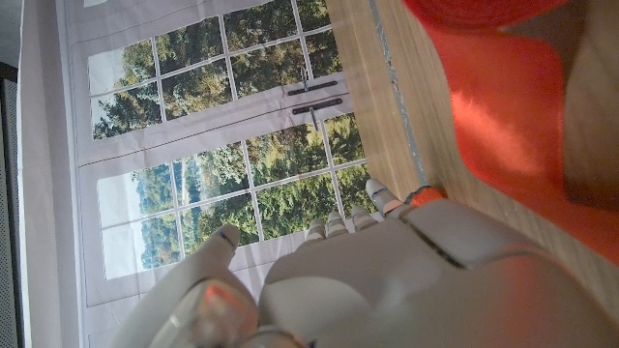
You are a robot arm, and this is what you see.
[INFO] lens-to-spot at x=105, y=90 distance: 58.9 cm
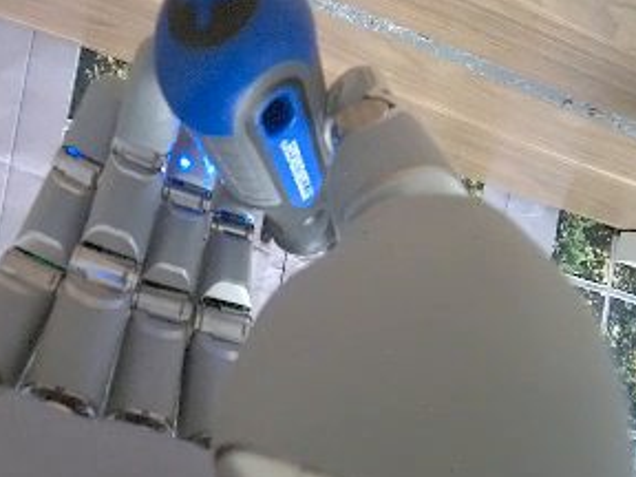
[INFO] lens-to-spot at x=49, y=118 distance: 51.2 cm
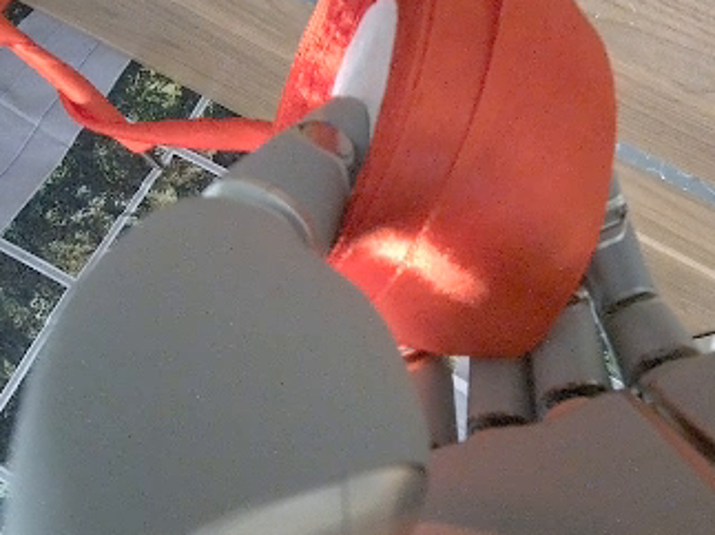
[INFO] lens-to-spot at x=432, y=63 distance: 9.6 cm
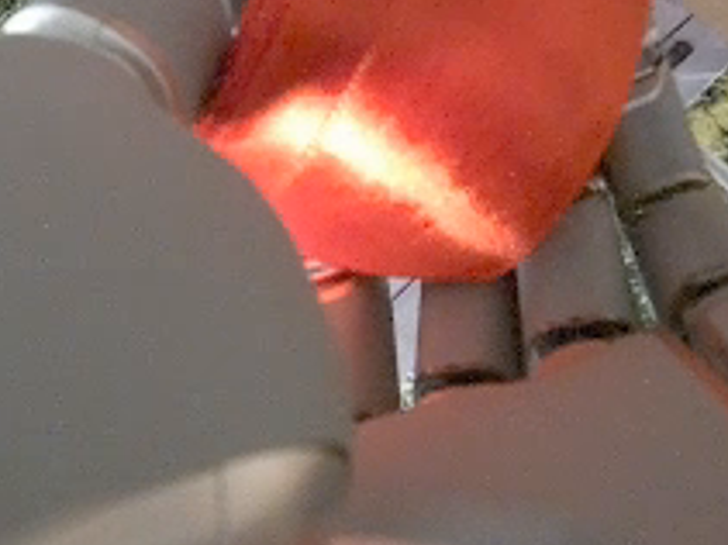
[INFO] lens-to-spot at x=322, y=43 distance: 9.4 cm
